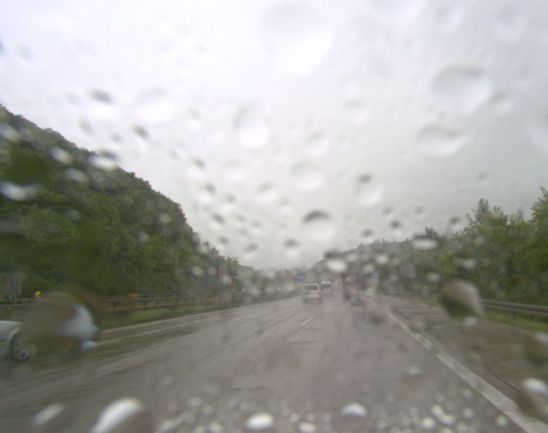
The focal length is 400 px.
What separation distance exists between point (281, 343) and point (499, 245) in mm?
22604

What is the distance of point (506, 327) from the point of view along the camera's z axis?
39.6 ft

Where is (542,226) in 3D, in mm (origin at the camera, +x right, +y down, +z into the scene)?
(14995, 367, 20250)

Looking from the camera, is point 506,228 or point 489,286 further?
point 506,228

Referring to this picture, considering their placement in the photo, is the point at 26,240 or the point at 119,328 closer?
the point at 119,328

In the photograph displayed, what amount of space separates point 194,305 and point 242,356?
19.9 m

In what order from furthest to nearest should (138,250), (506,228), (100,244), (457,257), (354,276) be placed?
1. (138,250)
2. (100,244)
3. (354,276)
4. (457,257)
5. (506,228)

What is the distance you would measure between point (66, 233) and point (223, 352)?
56.2 meters

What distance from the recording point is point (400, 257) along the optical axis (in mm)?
73395

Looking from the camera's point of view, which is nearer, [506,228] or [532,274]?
[532,274]

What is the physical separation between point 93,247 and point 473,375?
65957 millimetres

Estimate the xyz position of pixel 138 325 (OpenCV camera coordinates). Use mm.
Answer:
(-6415, 5315, 20583)

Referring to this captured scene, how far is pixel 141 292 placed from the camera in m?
73.3

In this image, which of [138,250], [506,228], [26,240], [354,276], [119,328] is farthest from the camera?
[138,250]

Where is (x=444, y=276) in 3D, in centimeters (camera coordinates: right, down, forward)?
(1985, 667, 4332)

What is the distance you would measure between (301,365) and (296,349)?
203 centimetres

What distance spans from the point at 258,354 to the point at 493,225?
30.9m

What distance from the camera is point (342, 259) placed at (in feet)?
201

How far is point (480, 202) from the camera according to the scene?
121 ft

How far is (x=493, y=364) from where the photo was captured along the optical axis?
6581 millimetres

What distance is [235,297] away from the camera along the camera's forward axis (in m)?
39.3

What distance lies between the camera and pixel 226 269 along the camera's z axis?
134 ft

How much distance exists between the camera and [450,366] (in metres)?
6.62
